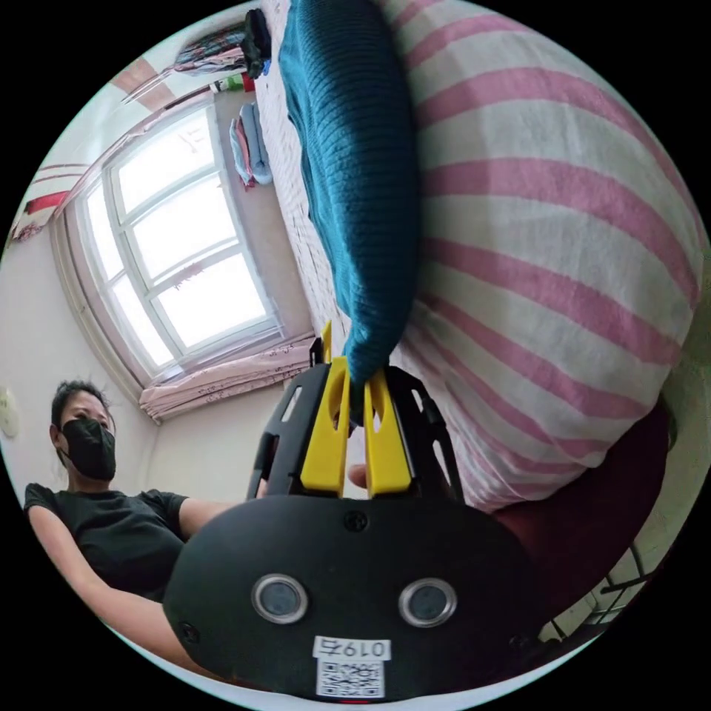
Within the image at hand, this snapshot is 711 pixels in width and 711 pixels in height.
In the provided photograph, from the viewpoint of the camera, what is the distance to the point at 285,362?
2.37 meters

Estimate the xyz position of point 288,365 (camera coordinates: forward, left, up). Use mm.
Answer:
(2397, 857, -43)

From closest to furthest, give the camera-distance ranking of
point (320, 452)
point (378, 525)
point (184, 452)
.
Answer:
1. point (378, 525)
2. point (320, 452)
3. point (184, 452)

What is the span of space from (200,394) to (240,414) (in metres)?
0.71

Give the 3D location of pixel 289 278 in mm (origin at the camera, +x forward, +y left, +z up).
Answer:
(2149, 788, 941)

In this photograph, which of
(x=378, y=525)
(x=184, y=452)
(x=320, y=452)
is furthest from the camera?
(x=184, y=452)

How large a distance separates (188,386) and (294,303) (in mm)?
1804

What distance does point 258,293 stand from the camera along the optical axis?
2.34 meters

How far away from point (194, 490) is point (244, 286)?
243.4cm

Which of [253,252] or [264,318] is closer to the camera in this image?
[253,252]

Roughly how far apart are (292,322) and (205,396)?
157.7 cm

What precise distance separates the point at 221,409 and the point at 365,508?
9.792ft

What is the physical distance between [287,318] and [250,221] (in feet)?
3.94

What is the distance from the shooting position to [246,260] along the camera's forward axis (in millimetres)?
2032

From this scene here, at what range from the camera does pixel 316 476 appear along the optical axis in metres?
0.06

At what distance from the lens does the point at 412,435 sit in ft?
0.24

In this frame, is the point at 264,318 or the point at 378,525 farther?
the point at 264,318

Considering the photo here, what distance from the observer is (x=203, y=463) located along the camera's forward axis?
1.73 m

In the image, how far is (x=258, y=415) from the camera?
2202 millimetres

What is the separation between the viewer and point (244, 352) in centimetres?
243.2

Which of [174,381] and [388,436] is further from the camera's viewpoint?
[174,381]

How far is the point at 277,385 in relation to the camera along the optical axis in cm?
254.1

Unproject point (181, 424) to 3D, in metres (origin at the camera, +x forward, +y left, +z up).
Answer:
(2.170, 2.496, -0.876)
